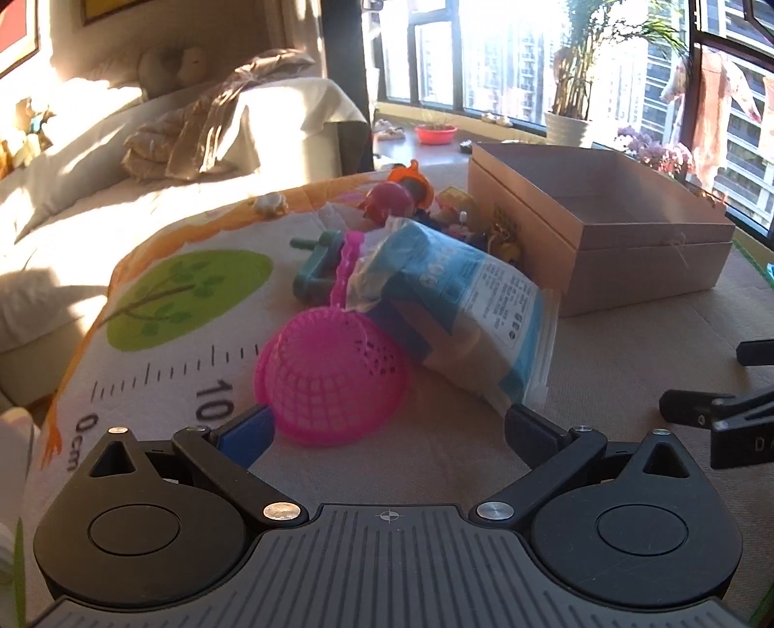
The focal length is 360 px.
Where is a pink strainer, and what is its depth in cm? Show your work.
Location: (332, 376)
Edges: (282, 330), (376, 427)
Size in the image = √((376 - 282)² + (427 - 330)²) = 135 px
Real size ≈ 6.6 cm
Depth = focal length × real size / size in the image = 360 × 6.6 / 135 = 17.6 cm
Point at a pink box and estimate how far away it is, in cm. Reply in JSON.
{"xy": [608, 232], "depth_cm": 18.5}
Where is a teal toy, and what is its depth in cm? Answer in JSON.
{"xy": [313, 284], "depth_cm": 24.3}
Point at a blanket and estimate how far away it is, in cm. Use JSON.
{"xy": [173, 147], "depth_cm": 76.7}
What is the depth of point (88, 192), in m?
0.949
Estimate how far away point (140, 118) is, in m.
0.962
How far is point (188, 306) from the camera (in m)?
0.257
